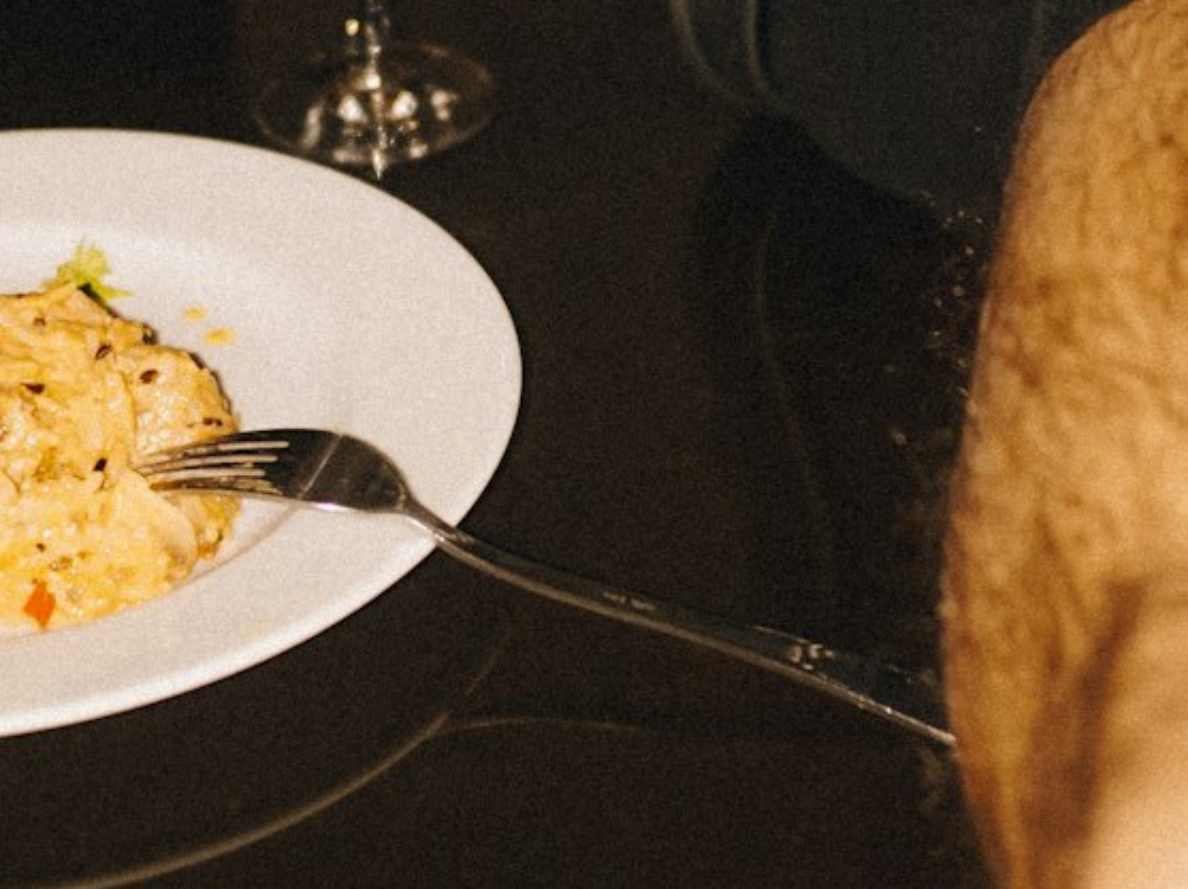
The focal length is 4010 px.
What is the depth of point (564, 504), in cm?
81.9
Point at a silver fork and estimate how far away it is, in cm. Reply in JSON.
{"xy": [557, 583], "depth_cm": 77.3}
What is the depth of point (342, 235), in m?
0.87
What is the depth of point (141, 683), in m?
0.75
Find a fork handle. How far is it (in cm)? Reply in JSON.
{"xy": [721, 636], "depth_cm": 76.5}
